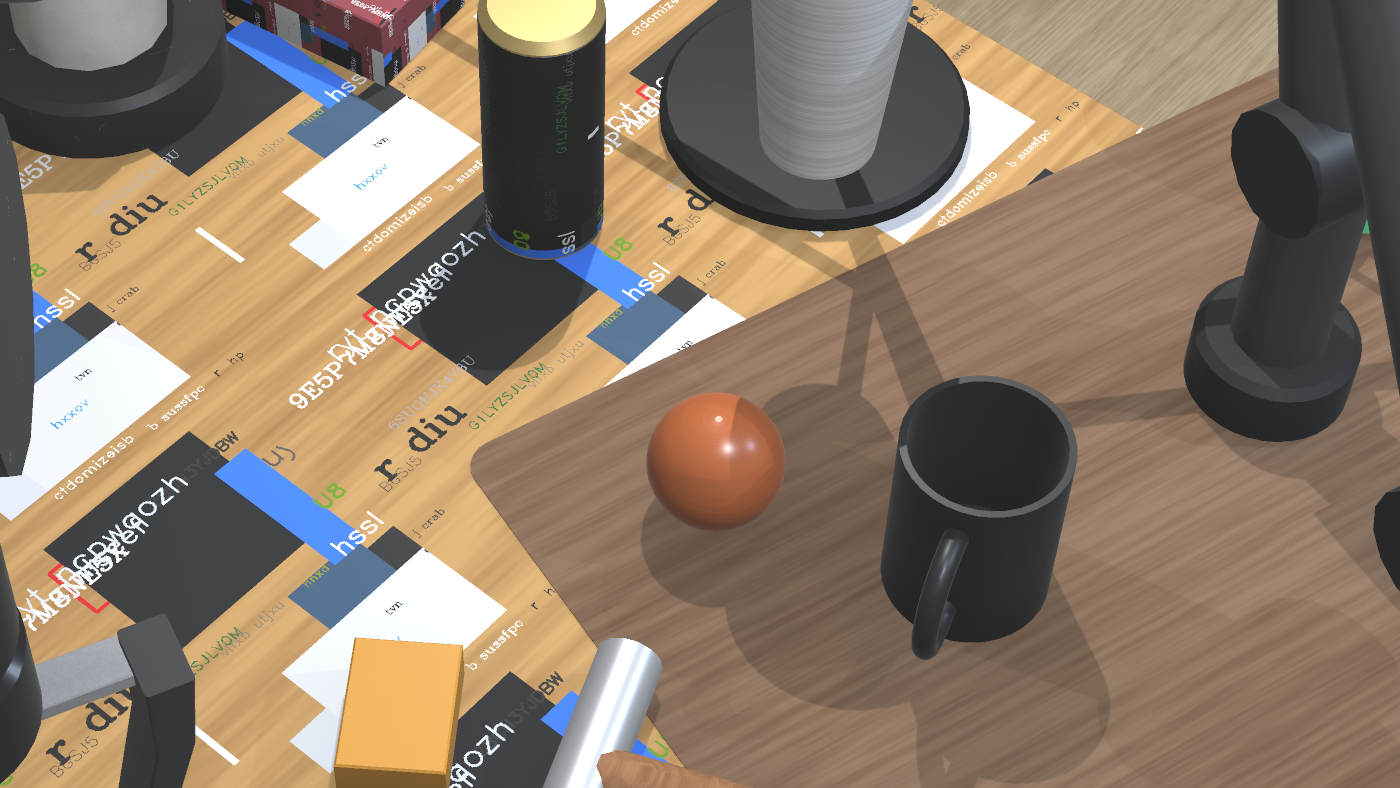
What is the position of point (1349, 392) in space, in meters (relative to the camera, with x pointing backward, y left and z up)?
(-1.242, -0.277, 0.001)

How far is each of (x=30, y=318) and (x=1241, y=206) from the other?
0.72 m

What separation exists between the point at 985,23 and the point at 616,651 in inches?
61.30

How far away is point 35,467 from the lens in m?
1.21

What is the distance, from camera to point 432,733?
3.638ft

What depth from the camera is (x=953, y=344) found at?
1.26 meters

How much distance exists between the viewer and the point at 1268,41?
259.6 centimetres

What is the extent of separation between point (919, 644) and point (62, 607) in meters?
0.34

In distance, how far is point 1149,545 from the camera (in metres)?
1.20

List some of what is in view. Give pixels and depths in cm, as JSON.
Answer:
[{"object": "can", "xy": [542, 123], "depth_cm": 121.5}, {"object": "ball", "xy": [716, 462], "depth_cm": 115.7}]

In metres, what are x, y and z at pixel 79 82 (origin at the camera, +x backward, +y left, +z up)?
(-1.298, 0.276, 0.139)

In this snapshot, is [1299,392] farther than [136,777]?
Yes

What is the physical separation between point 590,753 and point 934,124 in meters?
0.38

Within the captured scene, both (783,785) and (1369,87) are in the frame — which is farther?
(783,785)

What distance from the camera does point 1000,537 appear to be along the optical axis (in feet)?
3.65

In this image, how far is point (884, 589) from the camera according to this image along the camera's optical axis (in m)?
1.18

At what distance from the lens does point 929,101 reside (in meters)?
1.34
